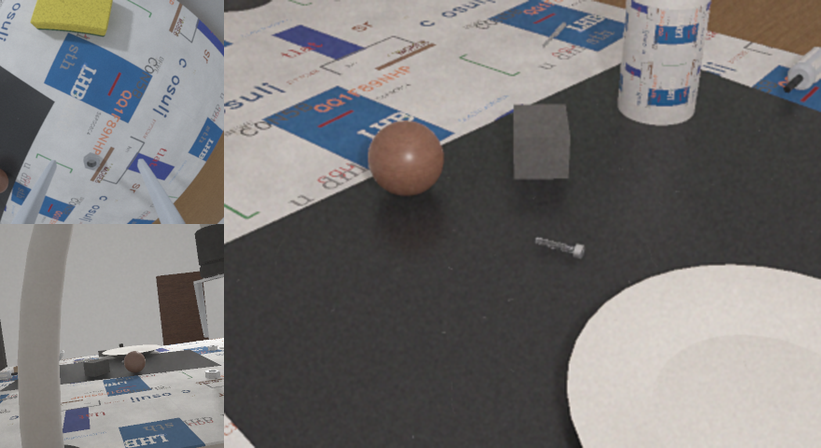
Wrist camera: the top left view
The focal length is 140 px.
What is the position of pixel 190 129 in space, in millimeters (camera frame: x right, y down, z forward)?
(161, 35, 252)

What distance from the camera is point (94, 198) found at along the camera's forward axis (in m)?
0.257

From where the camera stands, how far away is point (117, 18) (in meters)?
0.186

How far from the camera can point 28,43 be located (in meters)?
0.173

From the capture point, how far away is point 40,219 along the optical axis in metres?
0.259

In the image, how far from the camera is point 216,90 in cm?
24.4

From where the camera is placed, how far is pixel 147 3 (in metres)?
0.186

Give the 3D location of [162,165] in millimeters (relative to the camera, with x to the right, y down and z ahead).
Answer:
(107, 109, 261)

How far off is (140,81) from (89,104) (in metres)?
0.089

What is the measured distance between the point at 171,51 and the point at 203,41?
0.300 feet

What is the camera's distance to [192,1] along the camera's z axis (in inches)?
7.33

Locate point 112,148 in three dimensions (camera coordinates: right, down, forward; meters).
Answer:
(0.001, 0.062, 0.233)

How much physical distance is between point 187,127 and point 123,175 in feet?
0.512

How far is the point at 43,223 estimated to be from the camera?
0.264 metres

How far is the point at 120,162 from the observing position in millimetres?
243

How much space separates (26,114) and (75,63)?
0.115 m

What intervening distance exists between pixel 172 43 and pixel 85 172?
278mm
